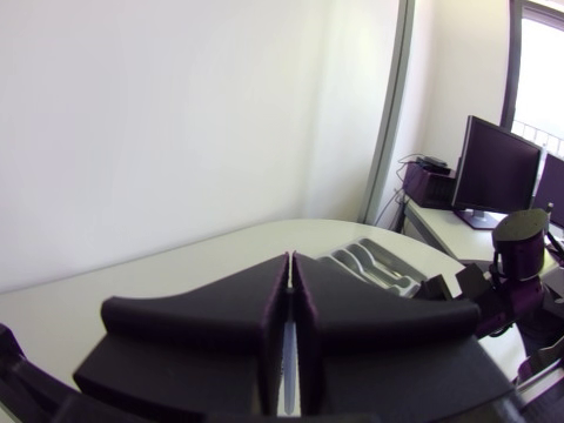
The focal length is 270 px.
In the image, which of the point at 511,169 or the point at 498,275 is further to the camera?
the point at 511,169

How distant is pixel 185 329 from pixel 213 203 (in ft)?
2.560

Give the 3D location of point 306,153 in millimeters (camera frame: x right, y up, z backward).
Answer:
(91, 221, -994)

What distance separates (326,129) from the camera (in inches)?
40.07

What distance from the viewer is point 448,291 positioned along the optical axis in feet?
0.878

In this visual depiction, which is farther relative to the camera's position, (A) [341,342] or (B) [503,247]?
(B) [503,247]

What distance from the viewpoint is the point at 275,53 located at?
0.714 m

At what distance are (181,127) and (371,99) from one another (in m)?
0.944

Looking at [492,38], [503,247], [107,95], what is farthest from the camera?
[492,38]

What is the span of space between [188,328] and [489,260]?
1.227 meters

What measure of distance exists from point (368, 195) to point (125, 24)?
1.007 metres

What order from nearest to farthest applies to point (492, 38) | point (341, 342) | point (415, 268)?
1. point (341, 342)
2. point (415, 268)
3. point (492, 38)

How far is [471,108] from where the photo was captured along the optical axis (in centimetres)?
161.4

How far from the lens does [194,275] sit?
2.140 ft

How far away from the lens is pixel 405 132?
65.17 inches

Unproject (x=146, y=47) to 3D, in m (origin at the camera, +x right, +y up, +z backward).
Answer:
(-0.315, 0.366, -0.466)

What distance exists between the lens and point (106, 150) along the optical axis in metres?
0.513

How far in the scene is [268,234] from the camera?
0.899 m

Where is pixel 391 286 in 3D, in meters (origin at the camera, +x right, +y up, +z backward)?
(0.311, -0.218, -0.697)

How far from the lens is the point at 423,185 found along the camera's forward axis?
126.8cm

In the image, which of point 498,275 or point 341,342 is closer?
point 341,342

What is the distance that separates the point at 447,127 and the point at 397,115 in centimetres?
135.1

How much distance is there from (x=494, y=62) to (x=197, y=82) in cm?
220.1
